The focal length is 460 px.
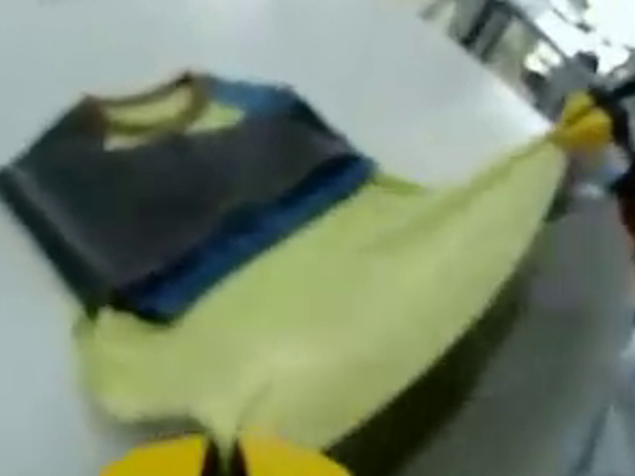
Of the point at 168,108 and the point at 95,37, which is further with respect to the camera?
the point at 95,37

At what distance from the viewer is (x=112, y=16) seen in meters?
0.506

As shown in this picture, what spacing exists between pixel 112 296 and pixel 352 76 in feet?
1.519

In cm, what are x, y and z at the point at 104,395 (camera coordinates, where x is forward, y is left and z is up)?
(23.3, 12.1, -9.3)

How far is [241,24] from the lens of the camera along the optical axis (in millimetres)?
593

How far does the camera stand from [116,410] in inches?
8.98

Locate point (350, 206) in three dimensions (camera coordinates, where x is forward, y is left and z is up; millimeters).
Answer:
(413, -30, 28)

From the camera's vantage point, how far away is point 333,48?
643 mm

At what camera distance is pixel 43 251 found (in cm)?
28.0

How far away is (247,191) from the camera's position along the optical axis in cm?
37.7

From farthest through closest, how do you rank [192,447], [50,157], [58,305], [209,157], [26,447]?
[209,157] > [50,157] > [58,305] > [26,447] > [192,447]

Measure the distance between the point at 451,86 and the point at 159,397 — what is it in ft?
2.217

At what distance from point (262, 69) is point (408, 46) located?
358 mm

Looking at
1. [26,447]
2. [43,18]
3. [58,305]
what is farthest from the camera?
[43,18]

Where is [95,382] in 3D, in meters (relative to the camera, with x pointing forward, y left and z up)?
(0.239, 0.129, -0.087)

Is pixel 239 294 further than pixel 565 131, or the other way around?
pixel 565 131

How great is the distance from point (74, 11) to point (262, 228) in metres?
0.415

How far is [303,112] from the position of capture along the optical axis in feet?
1.563

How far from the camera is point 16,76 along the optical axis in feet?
1.238

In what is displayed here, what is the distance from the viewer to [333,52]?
0.633 meters

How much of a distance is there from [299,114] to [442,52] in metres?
0.493

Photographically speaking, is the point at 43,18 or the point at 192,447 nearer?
the point at 192,447

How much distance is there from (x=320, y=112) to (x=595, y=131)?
0.307 meters
